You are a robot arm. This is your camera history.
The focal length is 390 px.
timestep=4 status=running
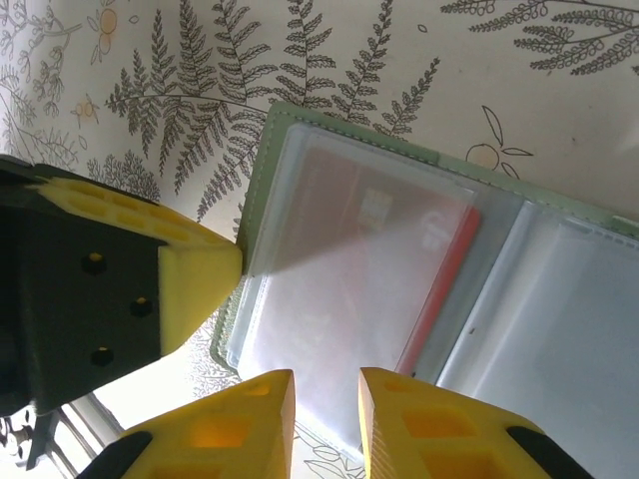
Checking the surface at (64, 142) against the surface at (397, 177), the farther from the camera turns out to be the surface at (64, 142).
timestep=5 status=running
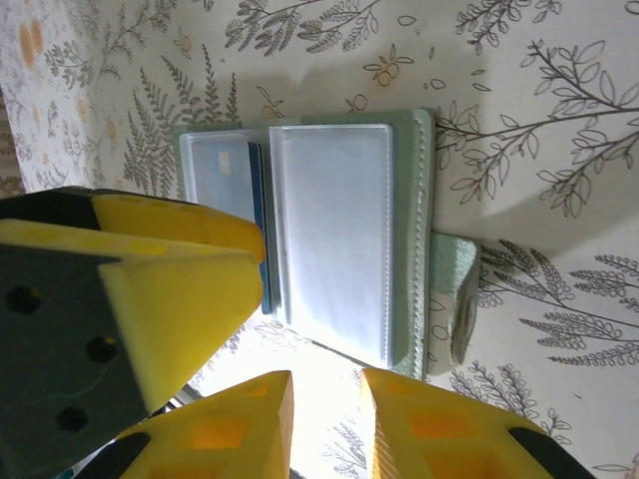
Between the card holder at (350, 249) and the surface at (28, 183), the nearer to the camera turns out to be the card holder at (350, 249).
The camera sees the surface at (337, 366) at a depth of 18.6 cm.
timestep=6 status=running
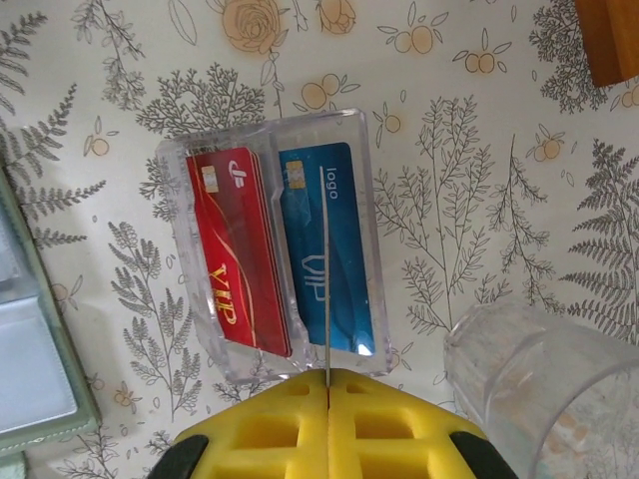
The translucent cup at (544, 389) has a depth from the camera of 15.2 cm.
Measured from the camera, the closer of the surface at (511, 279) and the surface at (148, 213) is the surface at (148, 213).
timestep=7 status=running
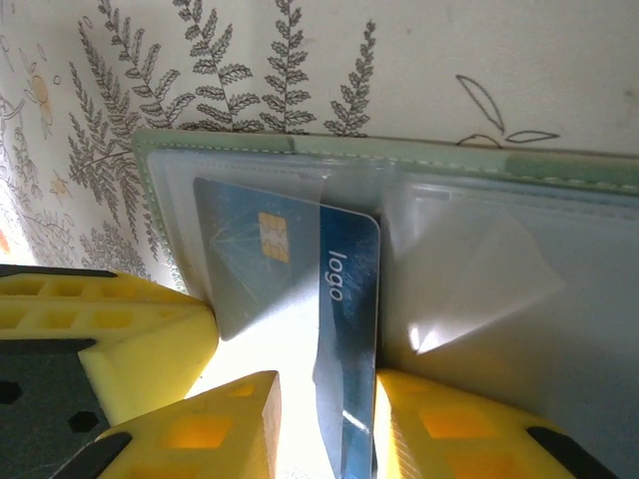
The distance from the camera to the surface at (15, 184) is 22.5 cm.
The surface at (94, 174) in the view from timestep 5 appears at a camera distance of 34.0 cm.
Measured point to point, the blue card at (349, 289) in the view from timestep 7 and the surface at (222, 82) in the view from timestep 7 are 6.0 cm apart.
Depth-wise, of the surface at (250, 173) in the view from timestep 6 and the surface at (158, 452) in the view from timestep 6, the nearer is the surface at (250, 173) in the view from timestep 6.
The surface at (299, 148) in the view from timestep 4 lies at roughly 12.4 cm from the camera.
